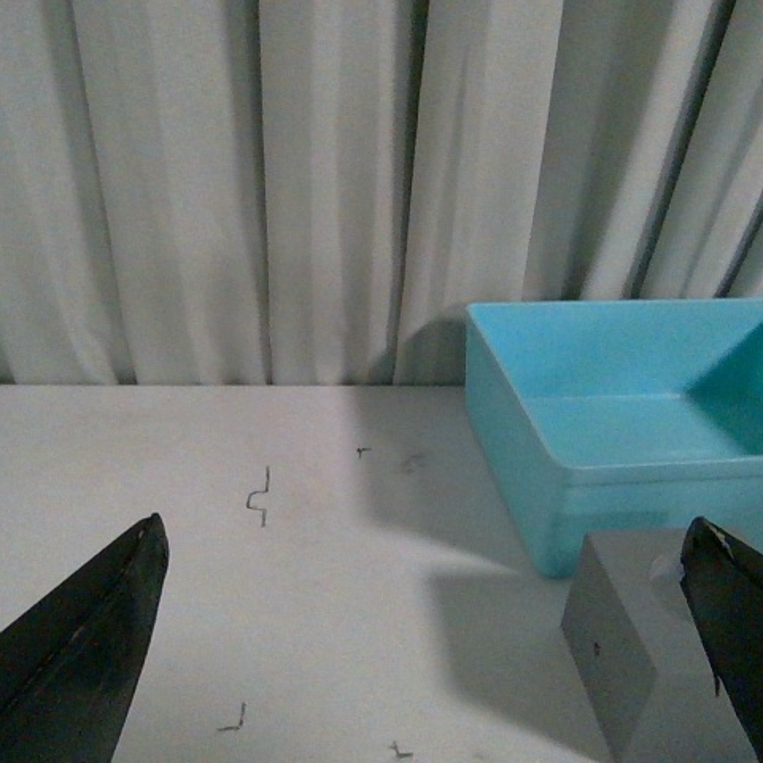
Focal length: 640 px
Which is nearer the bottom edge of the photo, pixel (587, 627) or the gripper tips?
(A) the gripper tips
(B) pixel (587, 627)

B

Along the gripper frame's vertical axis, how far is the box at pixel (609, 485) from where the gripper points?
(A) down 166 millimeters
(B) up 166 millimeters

A

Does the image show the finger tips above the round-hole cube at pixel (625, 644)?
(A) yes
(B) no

A

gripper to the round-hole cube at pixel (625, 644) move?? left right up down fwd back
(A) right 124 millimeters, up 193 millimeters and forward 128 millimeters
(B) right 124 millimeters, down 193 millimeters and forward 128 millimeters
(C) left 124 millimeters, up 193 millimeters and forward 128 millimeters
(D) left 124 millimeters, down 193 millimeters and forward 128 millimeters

B

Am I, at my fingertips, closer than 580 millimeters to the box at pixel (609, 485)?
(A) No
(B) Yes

B

